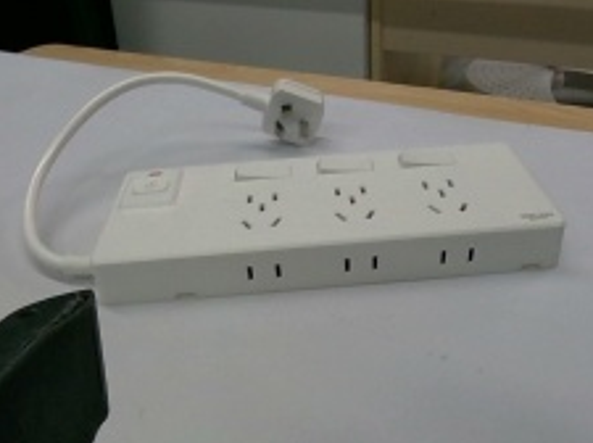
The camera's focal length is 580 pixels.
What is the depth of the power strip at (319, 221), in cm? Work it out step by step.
Actual span ≈ 21.1 cm
Opposite edges: (101, 239), (553, 203)
Span in pixels = √((553 - 101)² + (239 - 203)²) = 453 px
Distance = focal length · actual span / span in pixels = 580 · 21.1 / 453 = 27.0 cm
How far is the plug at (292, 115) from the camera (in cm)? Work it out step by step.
Actual span ≈ 3.7 cm
Opposite edges: (284, 141), (302, 86)
Span in pixels = √((302 - 284)² + (141 - 86)²) = 58 px
Distance = focal length · actual span / span in pixels = 580 · 3.7 / 58 = 37.0 cm
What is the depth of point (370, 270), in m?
0.261
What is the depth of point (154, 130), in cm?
42.4
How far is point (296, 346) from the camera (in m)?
0.236
